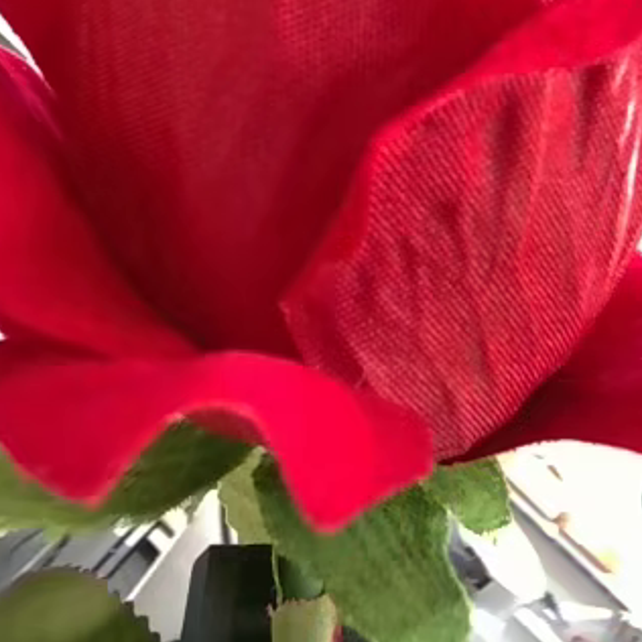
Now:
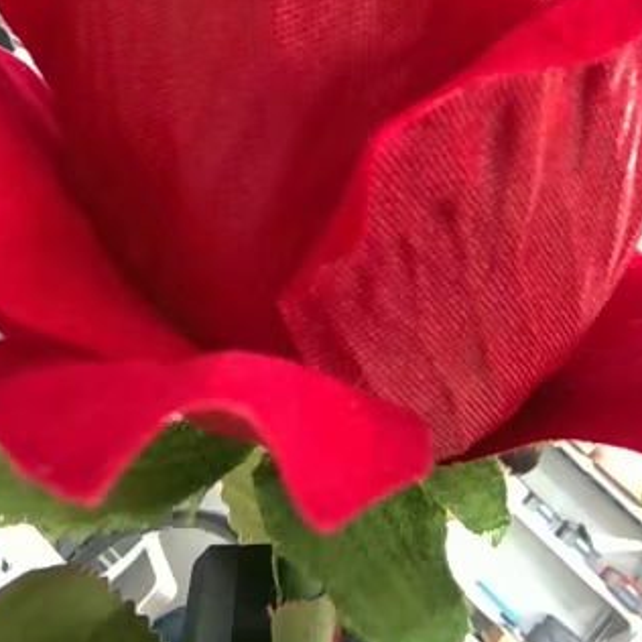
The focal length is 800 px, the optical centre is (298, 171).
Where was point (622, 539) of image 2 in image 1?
[590, 607]
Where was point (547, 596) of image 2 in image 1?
out of view
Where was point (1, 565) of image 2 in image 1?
out of view
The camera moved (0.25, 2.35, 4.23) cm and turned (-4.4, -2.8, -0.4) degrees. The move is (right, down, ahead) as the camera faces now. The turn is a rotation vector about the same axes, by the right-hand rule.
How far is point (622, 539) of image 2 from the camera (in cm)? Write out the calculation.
Match in image 1: (590, 607)
Lens distortion: too large to triangulate
Depth by eye ≈ 480.1 cm
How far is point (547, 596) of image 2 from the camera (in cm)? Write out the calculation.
Match in image 1: out of view, so can't triangulate
Depth by eye ≈ 479.8 cm
